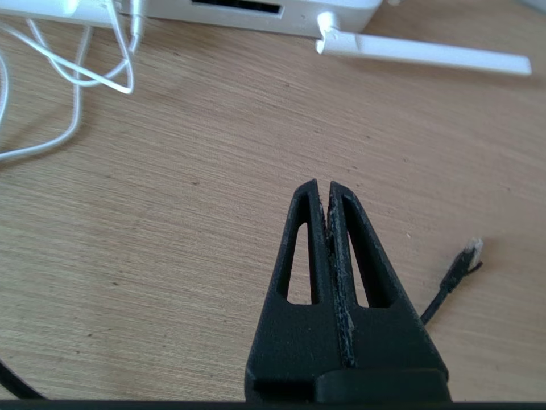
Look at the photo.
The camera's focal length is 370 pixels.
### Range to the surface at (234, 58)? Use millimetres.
Maybe 240 mm.

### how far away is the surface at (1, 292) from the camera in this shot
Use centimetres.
It's roughly 18.8 cm from the lens.

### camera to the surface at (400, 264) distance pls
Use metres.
0.225 m or so.

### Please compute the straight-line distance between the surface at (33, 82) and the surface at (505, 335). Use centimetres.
Estimated: 31.9 cm.

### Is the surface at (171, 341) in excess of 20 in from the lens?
nope

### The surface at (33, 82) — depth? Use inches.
8.4 in, roughly.

